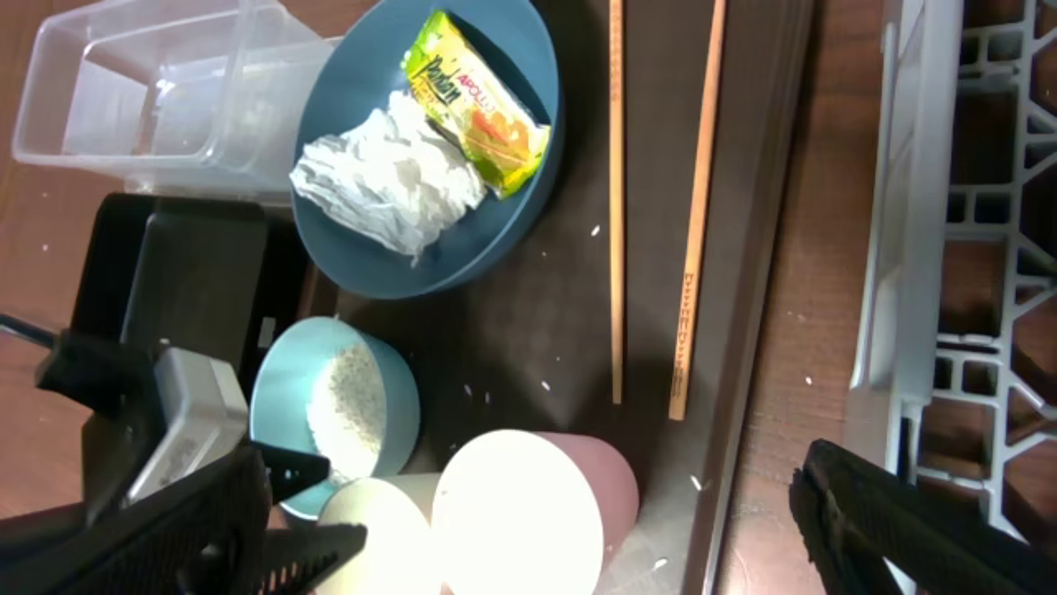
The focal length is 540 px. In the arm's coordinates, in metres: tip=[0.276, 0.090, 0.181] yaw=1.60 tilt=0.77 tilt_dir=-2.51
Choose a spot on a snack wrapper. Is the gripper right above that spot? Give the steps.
Snack wrapper: at (479, 114)
Going straight down, the gripper lands at: (712, 431)
Error right in the image ≈ -0.122 m
Error up in the image ≈ 0.185 m
Image right, in the arm's axes = (cos(yaw), sin(yaw)) = (cos(1.60), sin(1.60)) = (-0.029, 1.000)
Image up, in the arm's axes = (-sin(yaw), cos(yaw)) = (-1.000, -0.029)
Move = error right * image right + error up * image up = -0.122 * (-0.029, 1.000) + 0.185 * (-1.000, -0.029) = (-0.181, -0.127) m
Goal = tip + move = (0.276, 0.090) + (-0.181, -0.127) = (0.095, -0.037) m
Length of the move = sqrt((-0.181)^2 + (-0.127)^2) = 0.221 m
Lined up (within 0.02 m)? 0.221 >= 0.02, so no
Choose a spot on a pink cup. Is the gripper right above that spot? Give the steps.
Pink cup: at (537, 490)
Going straight down, the gripper lands at: (712, 431)
Error right in the image ≈ -0.054 m
Error up in the image ≈ -0.020 m
Image right, in the arm's axes = (cos(yaw), sin(yaw)) = (cos(1.60), sin(1.60)) = (-0.029, 1.000)
Image up, in the arm's axes = (-sin(yaw), cos(yaw)) = (-1.000, -0.029)
Move = error right * image right + error up * image up = -0.054 * (-0.029, 1.000) + (-0.020) * (-1.000, -0.029) = (0.022, -0.053) m
Goal = tip + move = (0.276, 0.090) + (0.022, -0.053) = (0.298, 0.037) m
Length of the move = sqrt(0.022^2 + (-0.053)^2) = 0.057 m
Lined up (within 0.02 m)? 0.057 >= 0.02, so no
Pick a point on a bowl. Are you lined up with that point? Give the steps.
Bowl: at (372, 271)
Going straight down, the gripper lands at: (712, 431)
Error right in the image ≈ -0.199 m
Error up in the image ≈ 0.094 m
Image right, in the arm's axes = (cos(yaw), sin(yaw)) = (cos(1.60), sin(1.60)) = (-0.029, 1.000)
Image up, in the arm's axes = (-sin(yaw), cos(yaw)) = (-1.000, -0.029)
Move = error right * image right + error up * image up = -0.199 * (-0.029, 1.000) + 0.094 * (-1.000, -0.029) = (-0.088, -0.202) m
Goal = tip + move = (0.276, 0.090) + (-0.088, -0.202) = (0.188, -0.112) m
Length of the move = sqrt((-0.088)^2 + (-0.202)^2) = 0.220 m
Lined up (within 0.02 m)? 0.220 >= 0.02, so no
